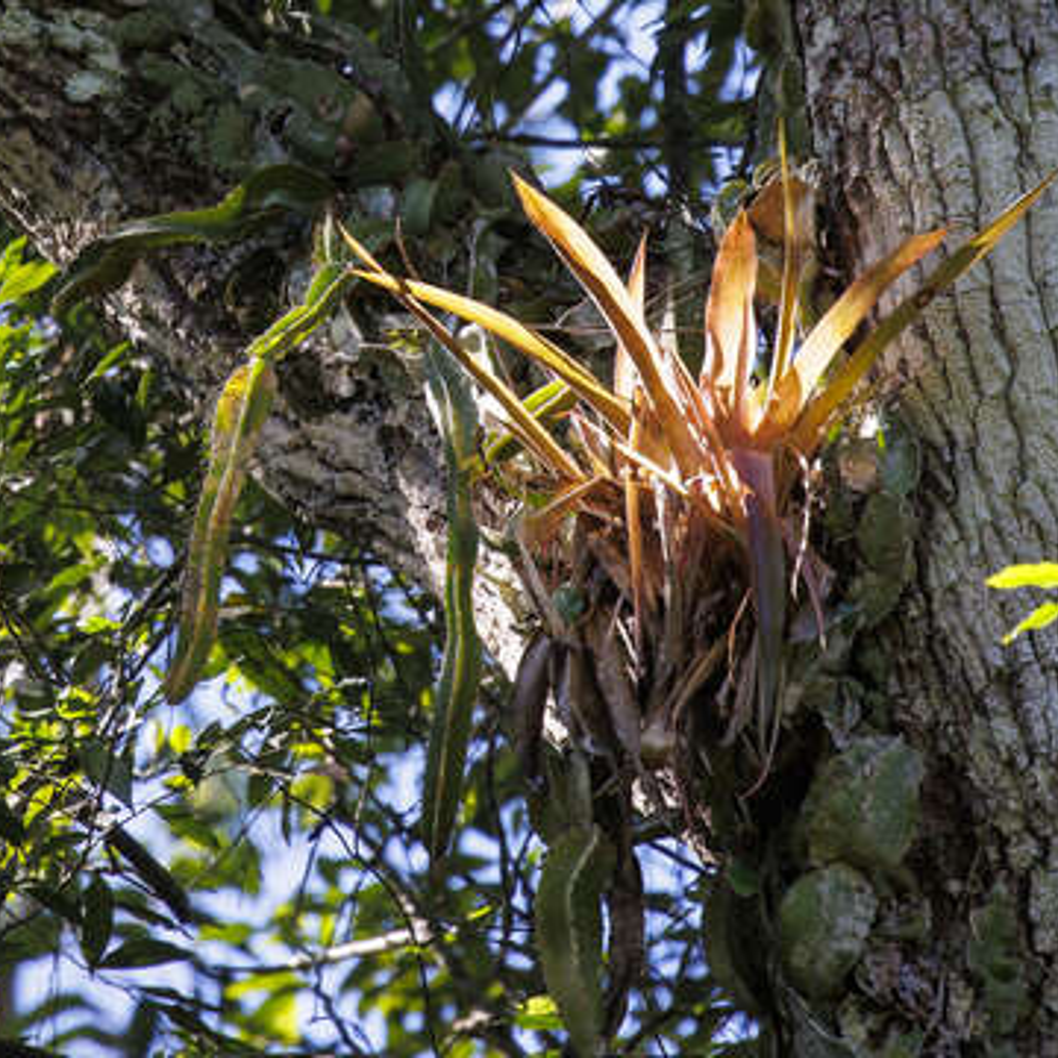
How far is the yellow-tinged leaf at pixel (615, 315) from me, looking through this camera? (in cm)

About 256.6 cm.

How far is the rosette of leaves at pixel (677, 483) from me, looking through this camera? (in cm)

About 250.0 cm.

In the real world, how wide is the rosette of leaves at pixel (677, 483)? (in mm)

About 648 mm.

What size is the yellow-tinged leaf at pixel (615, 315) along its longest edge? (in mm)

About 361 mm.

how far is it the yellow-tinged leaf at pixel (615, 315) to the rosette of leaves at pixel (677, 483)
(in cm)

About 19.9 cm.

